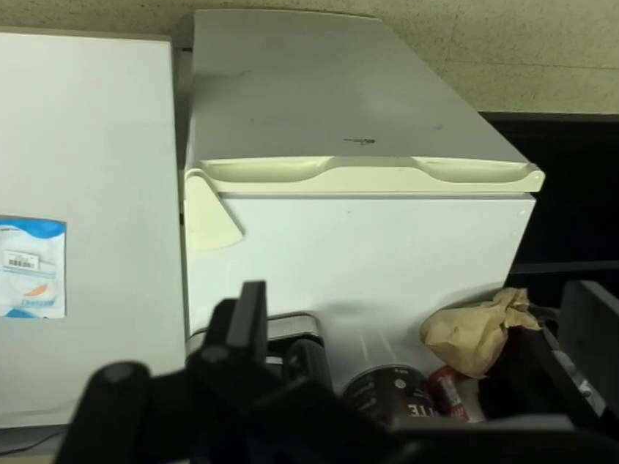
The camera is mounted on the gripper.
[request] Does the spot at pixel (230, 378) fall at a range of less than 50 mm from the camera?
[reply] No.
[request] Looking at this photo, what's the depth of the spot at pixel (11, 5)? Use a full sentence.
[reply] The range from the camera to the spot at pixel (11, 5) is 1192 mm.
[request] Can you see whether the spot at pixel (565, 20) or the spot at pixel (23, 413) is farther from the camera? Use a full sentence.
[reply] Checking the spot at pixel (565, 20) against the spot at pixel (23, 413), the farther from the camera turns out to be the spot at pixel (565, 20).
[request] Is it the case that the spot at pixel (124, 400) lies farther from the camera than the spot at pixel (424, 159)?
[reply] No.
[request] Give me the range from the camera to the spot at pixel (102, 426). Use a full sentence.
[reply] The distance between the lens and the spot at pixel (102, 426) is 94 mm.
